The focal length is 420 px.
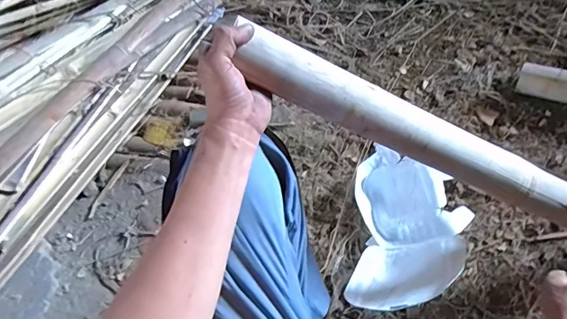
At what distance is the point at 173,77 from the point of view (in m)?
1.260

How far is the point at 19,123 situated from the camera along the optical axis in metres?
1.113

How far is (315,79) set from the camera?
1.587 ft

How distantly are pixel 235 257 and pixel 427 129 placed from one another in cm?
27.7

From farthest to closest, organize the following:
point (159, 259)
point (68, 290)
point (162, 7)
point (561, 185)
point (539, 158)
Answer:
point (162, 7)
point (68, 290)
point (539, 158)
point (561, 185)
point (159, 259)

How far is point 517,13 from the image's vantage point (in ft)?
3.715

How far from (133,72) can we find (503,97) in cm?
99.9

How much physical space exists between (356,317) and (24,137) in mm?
913

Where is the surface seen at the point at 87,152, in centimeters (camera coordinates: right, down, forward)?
(-51.0, -1.9, 111.9)

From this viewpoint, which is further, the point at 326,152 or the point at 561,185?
the point at 326,152

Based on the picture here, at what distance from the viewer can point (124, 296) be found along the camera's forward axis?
16.45 inches

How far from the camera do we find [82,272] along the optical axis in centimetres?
100.7

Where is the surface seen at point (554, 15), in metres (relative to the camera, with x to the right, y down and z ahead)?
(0.730, -0.387, 1.080)

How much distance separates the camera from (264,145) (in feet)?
1.635

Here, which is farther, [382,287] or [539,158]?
[539,158]

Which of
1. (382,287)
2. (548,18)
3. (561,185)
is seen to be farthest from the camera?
(548,18)

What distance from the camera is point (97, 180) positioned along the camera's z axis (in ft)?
3.730

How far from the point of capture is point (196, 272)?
0.427m

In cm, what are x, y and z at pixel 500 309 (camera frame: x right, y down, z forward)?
(37.9, 26.2, 71.3)

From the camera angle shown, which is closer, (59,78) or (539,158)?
(539,158)

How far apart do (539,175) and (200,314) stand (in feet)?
1.559

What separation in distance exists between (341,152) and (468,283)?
15.72 inches

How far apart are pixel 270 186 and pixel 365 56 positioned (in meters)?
0.753
